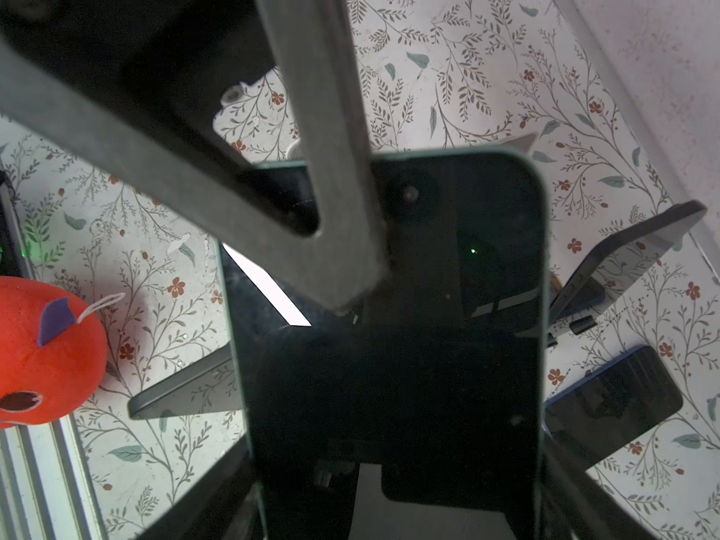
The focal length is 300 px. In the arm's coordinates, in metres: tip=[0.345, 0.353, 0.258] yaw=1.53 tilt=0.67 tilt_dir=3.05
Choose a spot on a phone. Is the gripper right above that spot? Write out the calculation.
Phone: pixel (434, 350)
Spot straight below the gripper: (393, 433)
Error right in the picture ~ 0.008 m
Error up in the picture ~ 0.026 m
Picture right, in the arm's axes = (cos(yaw), sin(yaw)) = (cos(1.53), sin(1.53)) = (0.041, 0.999)
Picture up, in the arm's axes = (-sin(yaw), cos(yaw)) = (-0.999, 0.041)
Move = error right * picture right + error up * picture up = 0.008 * (0.041, 0.999) + 0.026 * (-0.999, 0.041) = (-0.026, 0.009) m
New position = tip + move = (0.345, 0.353) + (-0.026, 0.009) = (0.319, 0.362) m
Length of the move = sqrt((-0.026)**2 + 0.009**2) = 0.028 m
Lined up (within 0.02 m)? 0.028 >= 0.02, so no
